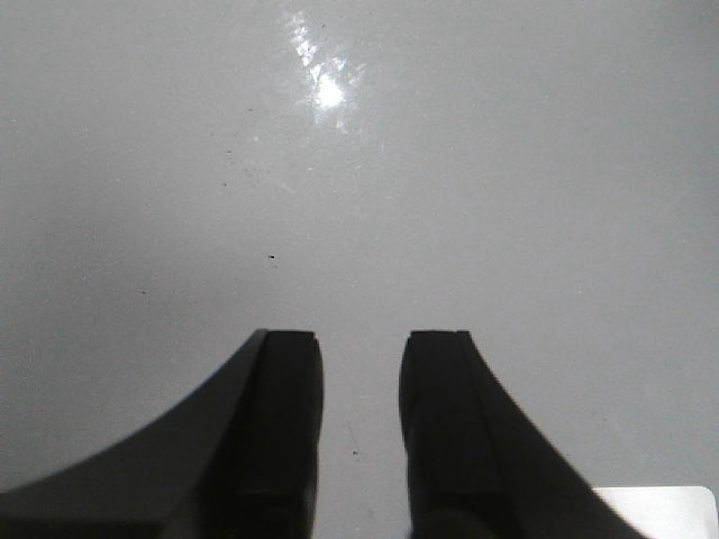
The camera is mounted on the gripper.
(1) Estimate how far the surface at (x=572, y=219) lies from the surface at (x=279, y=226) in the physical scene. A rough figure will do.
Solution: 0.16 metres.
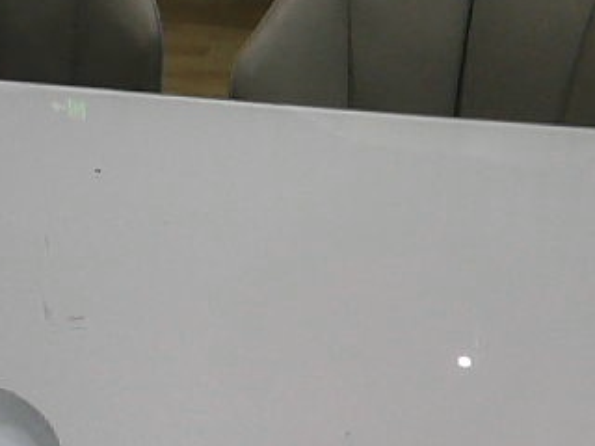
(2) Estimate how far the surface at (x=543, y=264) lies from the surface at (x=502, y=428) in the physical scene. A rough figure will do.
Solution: 0.18 metres.
